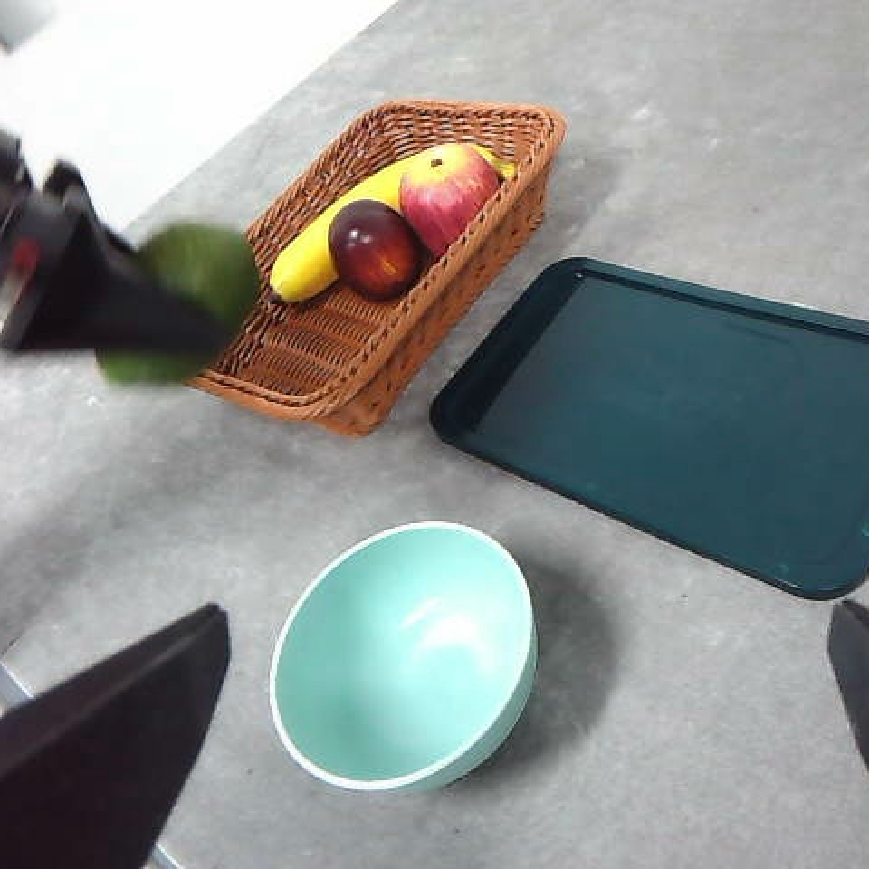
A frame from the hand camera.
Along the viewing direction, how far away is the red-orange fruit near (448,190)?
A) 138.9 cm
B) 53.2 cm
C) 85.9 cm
B) 53.2 cm
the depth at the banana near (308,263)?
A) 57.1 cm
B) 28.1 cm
A) 57.1 cm
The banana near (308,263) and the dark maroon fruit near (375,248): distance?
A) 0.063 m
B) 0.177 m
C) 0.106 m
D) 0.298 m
A) 0.063 m
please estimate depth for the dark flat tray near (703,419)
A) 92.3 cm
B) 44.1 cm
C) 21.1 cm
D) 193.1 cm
B) 44.1 cm
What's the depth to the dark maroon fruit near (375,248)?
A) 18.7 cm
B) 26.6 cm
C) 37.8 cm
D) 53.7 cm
D) 53.7 cm
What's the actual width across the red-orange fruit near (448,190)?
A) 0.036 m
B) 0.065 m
B) 0.065 m
